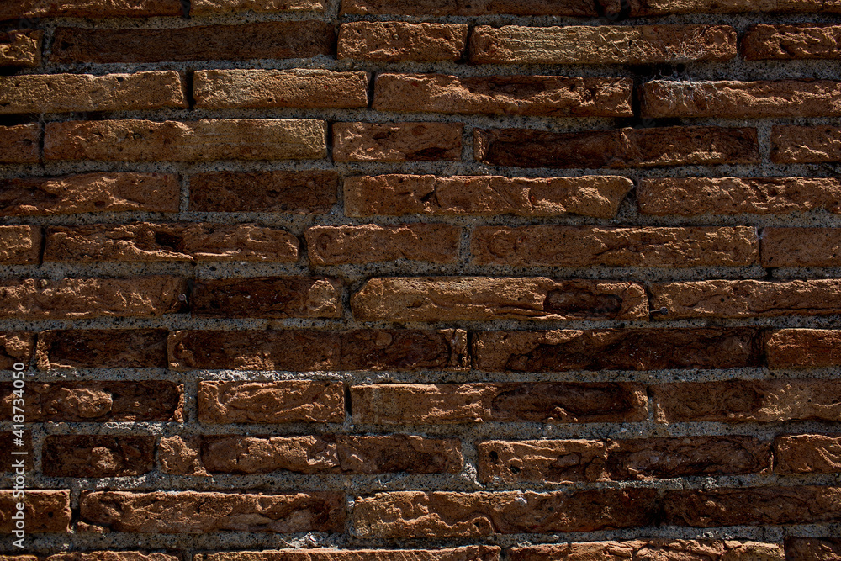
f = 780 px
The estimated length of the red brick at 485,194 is 27.3 cm.
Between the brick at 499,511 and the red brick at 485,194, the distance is 30.4 cm.
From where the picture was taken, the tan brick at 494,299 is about 75.3 cm away.
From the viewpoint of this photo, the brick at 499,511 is 75.0 cm away.
